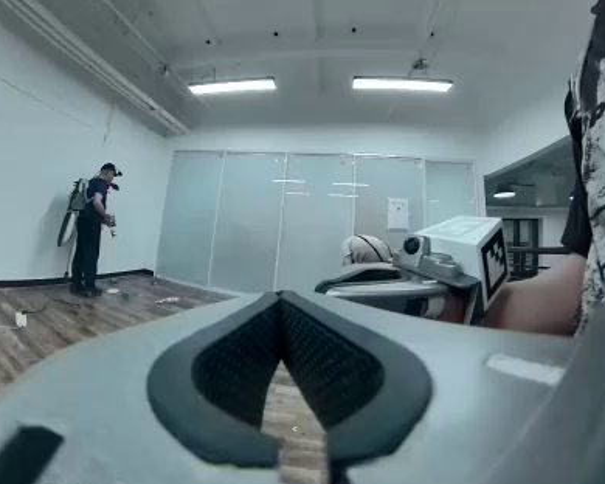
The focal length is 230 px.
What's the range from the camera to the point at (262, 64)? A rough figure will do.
Measured from the camera, the point at (262, 64) is 2.9m away.

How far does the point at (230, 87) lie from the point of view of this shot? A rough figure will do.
From the viewpoint of this photo, the point at (230, 87) is 2.5m away.

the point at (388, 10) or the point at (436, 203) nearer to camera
Between the point at (388, 10) and the point at (436, 203), the one closer to the camera is the point at (388, 10).

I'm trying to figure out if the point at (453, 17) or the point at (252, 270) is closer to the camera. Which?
Between the point at (453, 17) and the point at (252, 270), the one more in the foreground is the point at (453, 17).

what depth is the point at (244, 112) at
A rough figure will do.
The camera depth at the point at (244, 112) is 3.8m.

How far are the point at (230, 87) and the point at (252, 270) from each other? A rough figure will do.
The distance from the point at (230, 87) to the point at (252, 270) is 2.8m.

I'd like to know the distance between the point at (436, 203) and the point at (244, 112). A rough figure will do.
The actual distance between the point at (436, 203) and the point at (244, 112) is close to 3.7m.

